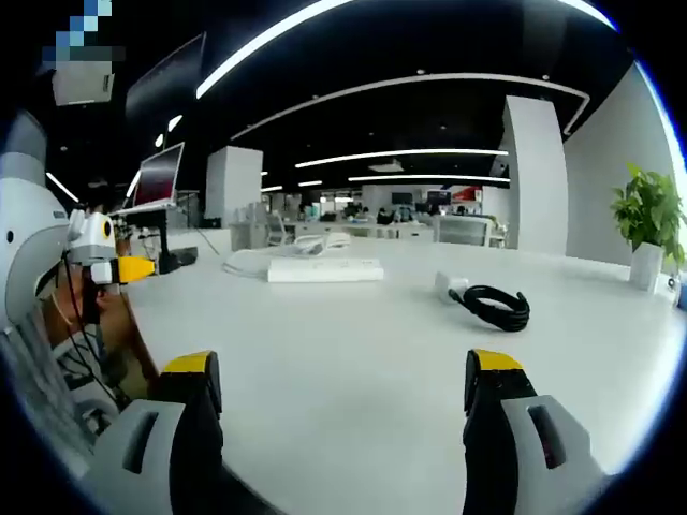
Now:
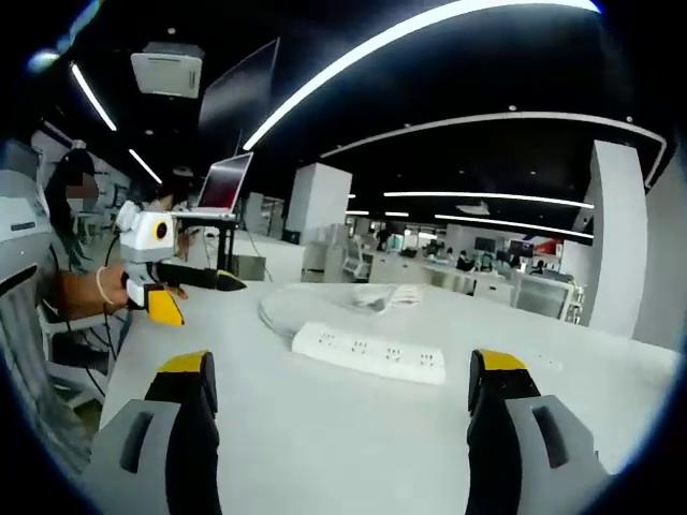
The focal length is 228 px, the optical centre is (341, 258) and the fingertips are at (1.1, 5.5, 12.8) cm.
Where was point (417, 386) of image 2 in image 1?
[367, 284]
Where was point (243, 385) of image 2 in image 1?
[233, 318]
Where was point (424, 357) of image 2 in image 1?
[365, 263]
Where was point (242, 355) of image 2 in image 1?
[226, 298]
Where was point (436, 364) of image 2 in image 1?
[375, 266]
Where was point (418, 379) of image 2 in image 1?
[365, 278]
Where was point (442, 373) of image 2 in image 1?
[382, 271]
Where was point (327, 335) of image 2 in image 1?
[293, 263]
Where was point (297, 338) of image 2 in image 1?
[270, 271]
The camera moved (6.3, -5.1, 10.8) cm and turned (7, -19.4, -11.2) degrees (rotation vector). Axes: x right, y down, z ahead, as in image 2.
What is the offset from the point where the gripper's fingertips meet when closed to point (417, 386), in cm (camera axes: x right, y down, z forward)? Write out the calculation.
Same point in image 1: (367, 284)
Lens distortion: too large to triangulate
Depth ≈ 24.7 cm
Right of the camera ≈ 9.8 cm
Down from the camera ≈ 16.5 cm
From the fingertips = (right, down, depth) - fingertips = (9.8, 16.5, 24.7) - (1.1, 5.5, 12.8) = (8.7, 11.0, 11.9) cm
Between the fingers? no
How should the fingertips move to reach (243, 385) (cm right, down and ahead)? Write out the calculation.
Same point in image 1: (233, 318)
Lens distortion: too large to triangulate
Depth ≈ 20.4 cm
Right of the camera ≈ -10.7 cm
Down from the camera ≈ 14.0 cm
From the fingertips = (right, down, depth) - fingertips = (-10.7, 14.0, 20.4) - (1.1, 5.5, 12.8) = (-11.8, 8.5, 7.6) cm
Between the fingers? no
